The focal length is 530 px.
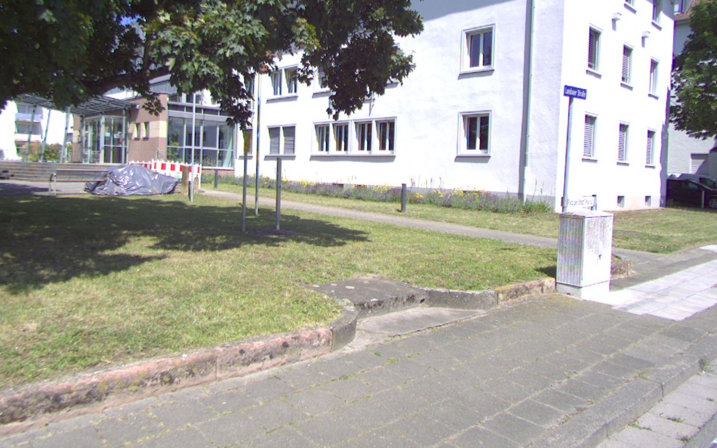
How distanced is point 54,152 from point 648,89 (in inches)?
1910

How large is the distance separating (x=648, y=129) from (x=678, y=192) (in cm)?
915

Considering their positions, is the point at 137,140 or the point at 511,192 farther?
the point at 137,140

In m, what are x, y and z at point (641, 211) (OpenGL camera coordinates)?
(10.09, 0.49, -20.01)

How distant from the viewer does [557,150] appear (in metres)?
17.8

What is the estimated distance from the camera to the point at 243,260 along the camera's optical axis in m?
6.44

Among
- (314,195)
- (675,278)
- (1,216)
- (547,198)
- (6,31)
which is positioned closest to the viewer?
(6,31)

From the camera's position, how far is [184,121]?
28313 millimetres

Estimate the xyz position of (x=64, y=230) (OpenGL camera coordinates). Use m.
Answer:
(-5.50, -0.13, -9.41)

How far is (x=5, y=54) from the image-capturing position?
17.9 ft

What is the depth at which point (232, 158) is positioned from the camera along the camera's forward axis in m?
30.8

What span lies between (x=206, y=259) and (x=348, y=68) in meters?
4.36

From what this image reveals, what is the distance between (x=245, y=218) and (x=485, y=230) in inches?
228

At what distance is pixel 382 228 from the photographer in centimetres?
1189

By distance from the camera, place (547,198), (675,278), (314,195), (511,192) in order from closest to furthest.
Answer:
(675,278) → (547,198) → (511,192) → (314,195)

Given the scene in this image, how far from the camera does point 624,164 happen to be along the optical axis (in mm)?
21929

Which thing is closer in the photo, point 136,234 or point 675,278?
point 675,278

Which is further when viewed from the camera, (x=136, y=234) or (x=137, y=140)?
(x=137, y=140)

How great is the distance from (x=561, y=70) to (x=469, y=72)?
3.36 m

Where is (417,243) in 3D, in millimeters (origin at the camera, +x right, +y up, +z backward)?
(921, -298, -8626)

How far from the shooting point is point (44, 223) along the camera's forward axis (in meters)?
10.6

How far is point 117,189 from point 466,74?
1325 centimetres

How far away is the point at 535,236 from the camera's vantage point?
40.3 feet
